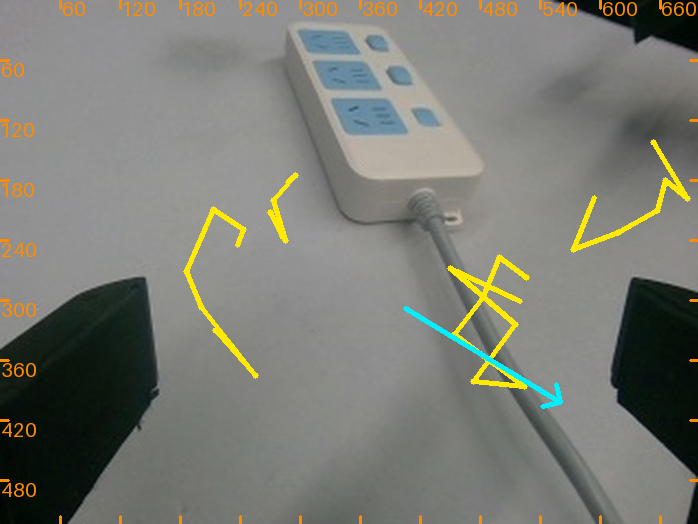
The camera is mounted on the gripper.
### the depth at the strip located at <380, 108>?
approx. 25.5 cm

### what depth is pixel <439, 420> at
approx. 17.5 cm

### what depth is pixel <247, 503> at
approx. 14.7 cm

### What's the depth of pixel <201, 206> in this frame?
approx. 22.7 cm

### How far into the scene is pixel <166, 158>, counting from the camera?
approx. 24.6 cm

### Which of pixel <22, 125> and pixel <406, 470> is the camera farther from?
pixel <22, 125>

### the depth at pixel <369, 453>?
approx. 16.4 cm

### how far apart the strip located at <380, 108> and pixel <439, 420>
approx. 16.3 cm

